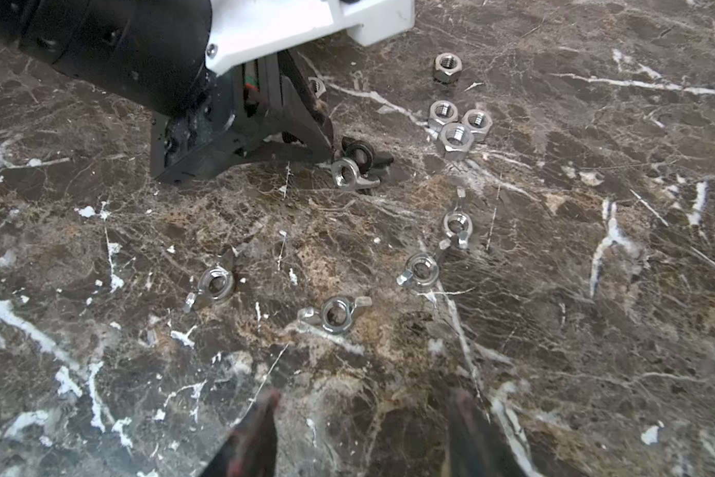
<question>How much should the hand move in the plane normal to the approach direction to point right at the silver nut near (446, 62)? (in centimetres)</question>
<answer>right: 6.9 cm; up: 6.7 cm</answer>
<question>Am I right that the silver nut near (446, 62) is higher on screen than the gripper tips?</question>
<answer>yes</answer>
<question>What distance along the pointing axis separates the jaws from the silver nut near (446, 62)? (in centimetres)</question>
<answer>about 25.1 cm</answer>
